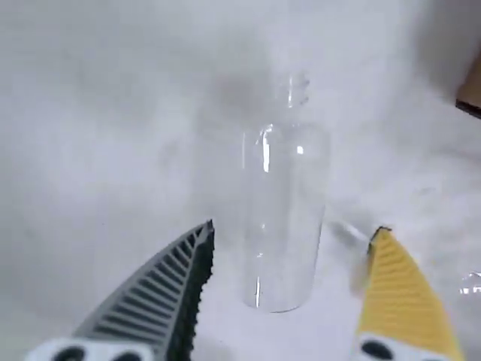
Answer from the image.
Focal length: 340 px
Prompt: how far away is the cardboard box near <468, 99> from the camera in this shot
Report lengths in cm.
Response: Approximately 14.1 cm.

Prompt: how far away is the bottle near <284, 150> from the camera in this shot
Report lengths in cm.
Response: Approximately 17.2 cm.

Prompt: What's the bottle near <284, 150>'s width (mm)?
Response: It measures about 44 mm.

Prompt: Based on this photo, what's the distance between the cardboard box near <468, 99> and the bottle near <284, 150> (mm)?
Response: I get 81 mm.

